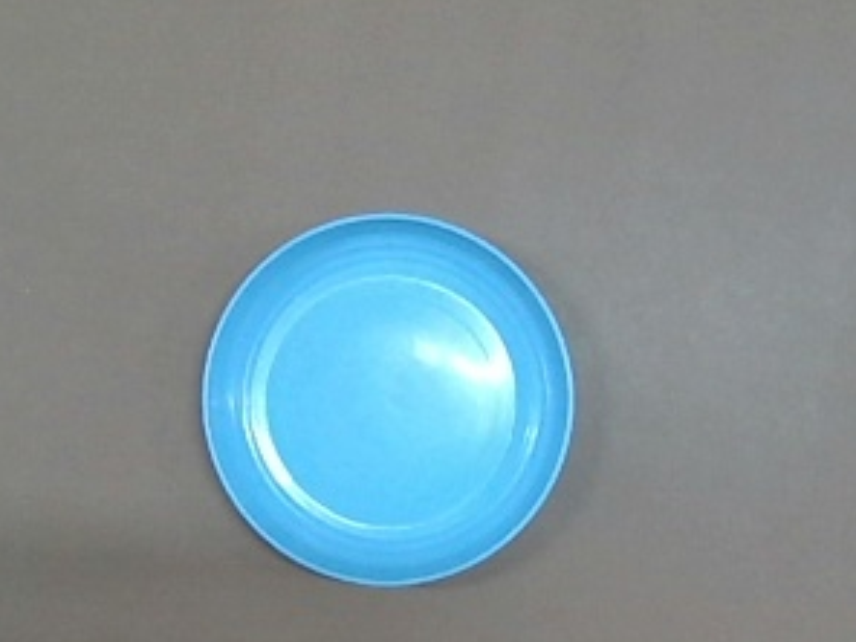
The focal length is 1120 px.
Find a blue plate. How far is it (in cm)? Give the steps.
Position in the image: (391, 374)
Opposite edges: (387, 215), (387, 585)
Span in pixels = 585 - 215 = 370 px
True span: about 19.7 cm
Distance = focal length * true span / span in pixels = 1120 * 19.7 / 370 = 59.6 cm
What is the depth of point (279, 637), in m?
0.626
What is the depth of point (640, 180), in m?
0.611
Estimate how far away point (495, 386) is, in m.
0.612
